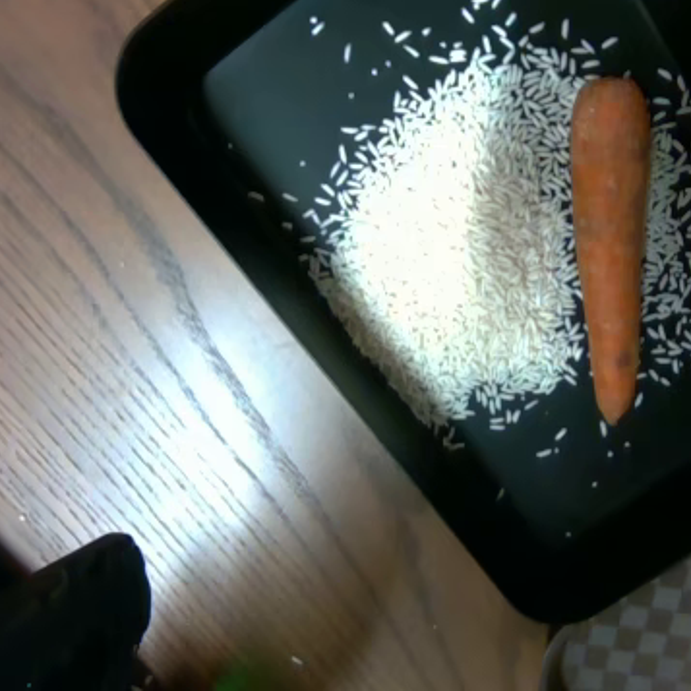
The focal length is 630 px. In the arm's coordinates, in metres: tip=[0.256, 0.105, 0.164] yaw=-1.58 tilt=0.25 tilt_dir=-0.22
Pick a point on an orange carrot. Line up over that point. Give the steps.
Orange carrot: at (612, 111)
Going straight down, the gripper lands at: (414, 339)
Error right in the picture ≈ 0.067 m
Error up in the picture ≈ 0.087 m
Picture right, in the arm's axes = (cos(yaw), sin(yaw)) = (cos(-1.58), sin(-1.58)) = (-0.009, -1.000)
Picture up, in the arm's axes = (-sin(yaw), cos(yaw)) = (1.000, -0.009)
Move = error right × picture right + error up × picture up = 0.067 × (-0.009, -1.000) + 0.087 × (1.000, -0.009) = (0.086, -0.068) m
New position = tip + move = (0.256, 0.105) + (0.086, -0.068) = (0.342, 0.037) m
Distance to move = √(0.086² + (-0.068)²) = 0.110 m
Lined up before the move (within 0.02 m)? 0.110 ≥ 0.02, so no
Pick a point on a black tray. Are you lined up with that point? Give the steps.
Black tray: at (233, 84)
Going straight down, the gripper lands at: (414, 339)
Error right in the picture ≈ -0.070 m
Error up in the picture ≈ 0.098 m
Picture right, in the arm's axes = (cos(yaw), sin(yaw)) = (cos(-1.58), sin(-1.58)) = (-0.009, -1.000)
Picture up, in the arm's axes = (-sin(yaw), cos(yaw)) = (1.000, -0.009)
Move = error right × picture right + error up × picture up = -0.070 × (-0.009, -1.000) + 0.098 × (1.000, -0.009) = (0.099, 0.069) m
New position = tip + move = (0.256, 0.105) + (0.099, 0.069) = (0.355, 0.174) m
Distance to move = √(0.099² + 0.069²) = 0.121 m
Lined up (within 0.02 m)? 0.121 ≥ 0.02, so no
